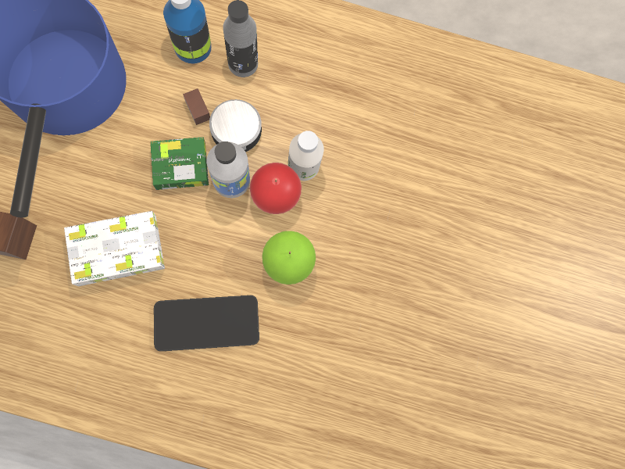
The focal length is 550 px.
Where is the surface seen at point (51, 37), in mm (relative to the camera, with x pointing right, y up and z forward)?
(-445, 337, 939)

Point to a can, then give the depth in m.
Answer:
[236, 123], 0.899 m

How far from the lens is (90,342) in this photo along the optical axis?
33.22 inches

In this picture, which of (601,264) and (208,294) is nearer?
(208,294)

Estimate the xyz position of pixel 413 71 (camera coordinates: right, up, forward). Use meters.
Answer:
(0.181, 0.291, 0.982)

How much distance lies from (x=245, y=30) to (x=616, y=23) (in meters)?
0.696

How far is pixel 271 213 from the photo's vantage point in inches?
34.37

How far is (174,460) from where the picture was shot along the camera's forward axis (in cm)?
119.2

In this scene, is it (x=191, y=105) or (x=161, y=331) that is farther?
(x=191, y=105)

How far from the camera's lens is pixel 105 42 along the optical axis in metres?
0.944

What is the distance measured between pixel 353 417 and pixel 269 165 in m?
0.412

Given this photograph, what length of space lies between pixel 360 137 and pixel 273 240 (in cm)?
25.2

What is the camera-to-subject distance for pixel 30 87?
91.8 centimetres

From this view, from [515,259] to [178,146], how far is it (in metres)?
0.587

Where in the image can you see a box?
(179, 163)

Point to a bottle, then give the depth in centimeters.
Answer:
(241, 40), 84.5 centimeters

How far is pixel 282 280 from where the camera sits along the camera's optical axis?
83.2cm

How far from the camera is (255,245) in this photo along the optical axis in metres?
0.894

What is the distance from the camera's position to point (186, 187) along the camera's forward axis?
904mm
